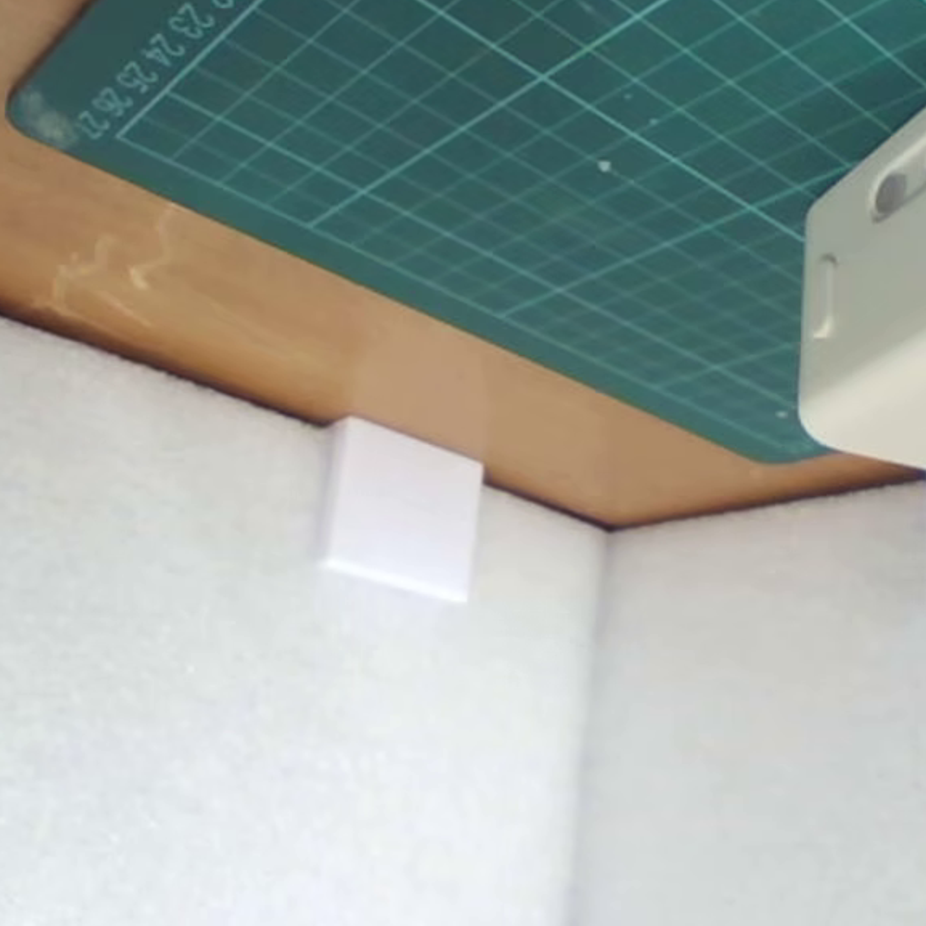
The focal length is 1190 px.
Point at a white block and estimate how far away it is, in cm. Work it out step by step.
Position in the image: (403, 483)
Edge pixels: (391, 585), (409, 437)
Span in pixels = √((409 - 391)² + (585 - 437)²) = 149 px
Physical span ≈ 6.8 cm
Distance = focal length · physical span / span in pixels = 1190 · 6.8 / 149 = 54.3 cm
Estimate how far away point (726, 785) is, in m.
0.527
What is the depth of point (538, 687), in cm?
58.3
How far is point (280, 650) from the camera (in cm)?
49.7
